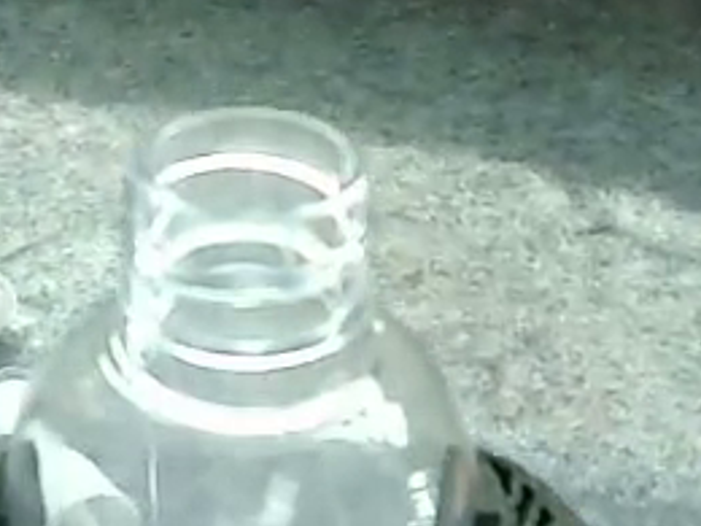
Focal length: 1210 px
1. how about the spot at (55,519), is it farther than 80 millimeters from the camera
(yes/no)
Yes.
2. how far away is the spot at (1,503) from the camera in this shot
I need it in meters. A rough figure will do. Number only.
0.11
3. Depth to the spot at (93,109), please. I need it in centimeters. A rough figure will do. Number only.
32
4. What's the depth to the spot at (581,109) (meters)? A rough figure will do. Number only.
0.33
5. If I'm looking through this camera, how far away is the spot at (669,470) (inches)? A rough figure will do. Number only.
10
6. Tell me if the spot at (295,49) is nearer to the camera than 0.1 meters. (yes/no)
No.
